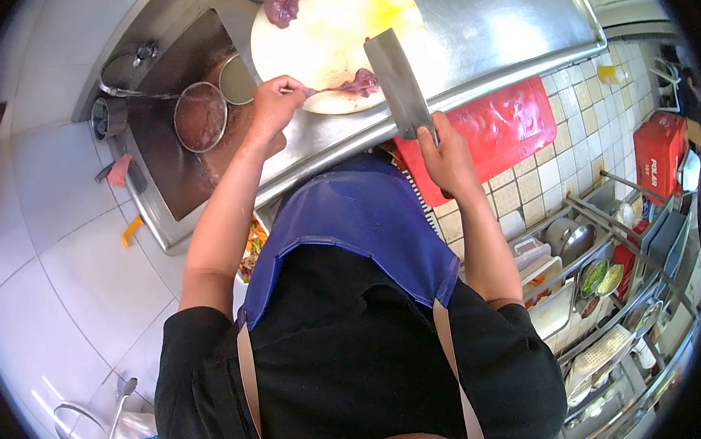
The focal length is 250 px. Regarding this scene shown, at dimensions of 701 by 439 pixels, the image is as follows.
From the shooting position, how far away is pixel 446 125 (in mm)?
339

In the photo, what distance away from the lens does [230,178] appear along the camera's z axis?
0.34m

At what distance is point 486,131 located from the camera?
0.74 metres

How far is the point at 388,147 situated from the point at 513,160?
0.50 m

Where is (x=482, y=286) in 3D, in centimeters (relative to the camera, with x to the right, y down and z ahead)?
(22.8, 11.8, 37.2)

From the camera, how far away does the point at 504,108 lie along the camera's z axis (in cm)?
70.0

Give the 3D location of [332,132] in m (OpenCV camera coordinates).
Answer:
(-0.042, -0.208, 0.569)

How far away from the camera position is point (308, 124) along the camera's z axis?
1.883ft

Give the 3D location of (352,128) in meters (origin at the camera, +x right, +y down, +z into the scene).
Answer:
(0.005, -0.214, 0.554)

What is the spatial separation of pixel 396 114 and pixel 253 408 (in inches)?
17.92

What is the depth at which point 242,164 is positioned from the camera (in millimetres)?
343

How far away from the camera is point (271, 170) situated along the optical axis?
1.882 feet

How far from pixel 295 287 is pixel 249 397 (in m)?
0.12

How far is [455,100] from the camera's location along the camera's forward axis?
1.514 feet

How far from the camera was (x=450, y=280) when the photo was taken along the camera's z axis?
0.719ft
